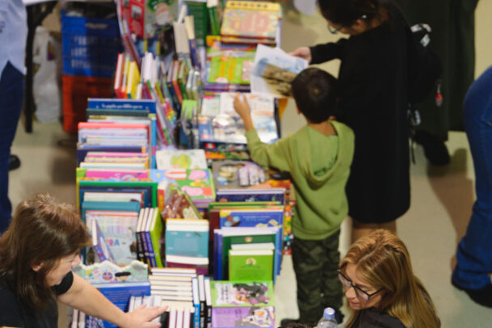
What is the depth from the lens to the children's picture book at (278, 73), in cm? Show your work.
Edge pixels: (255, 54), (306, 67)
Physical size across the line of sight ≈ 28.7 cm
Size in the image = sqrt((306 - 255)^2 + (67 - 54)^2) = 53 px
Focal length ≈ 1840 px
Distance = focal length * physical size / size in the image = 1840 * 28.7 / 53 = 996.4 cm
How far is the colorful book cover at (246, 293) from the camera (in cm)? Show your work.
Edge pixels: (211, 293), (274, 293)
Physical size across the line of sight ≈ 26.5 cm
Size in the image = 274 - 211 = 63 px
Distance = focal length * physical size / size in the image = 1840 * 26.5 / 63 = 774.0 cm
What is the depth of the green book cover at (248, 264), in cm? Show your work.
Edge pixels: (228, 266), (273, 266)
Physical size across the line of sight ≈ 19.4 cm
Size in the image = 273 - 228 = 45 px
Distance = focal length * physical size / size in the image = 1840 * 19.4 / 45 = 793.2 cm
